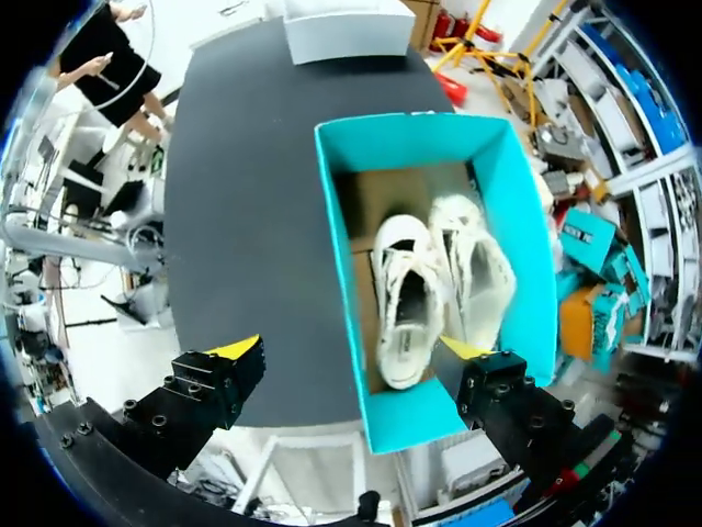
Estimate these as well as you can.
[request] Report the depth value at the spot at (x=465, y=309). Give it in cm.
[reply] Roughly 27.6 cm.
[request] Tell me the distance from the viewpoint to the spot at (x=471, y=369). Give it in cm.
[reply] Roughly 7.6 cm.
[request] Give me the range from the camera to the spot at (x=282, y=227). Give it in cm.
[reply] The camera is 38.1 cm from the spot at (x=282, y=227).
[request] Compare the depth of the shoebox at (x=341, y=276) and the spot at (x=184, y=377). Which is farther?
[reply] The shoebox at (x=341, y=276), I'd say.
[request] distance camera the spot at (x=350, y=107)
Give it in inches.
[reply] I'd estimate 15.9 in.
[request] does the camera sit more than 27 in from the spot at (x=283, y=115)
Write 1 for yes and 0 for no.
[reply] 0
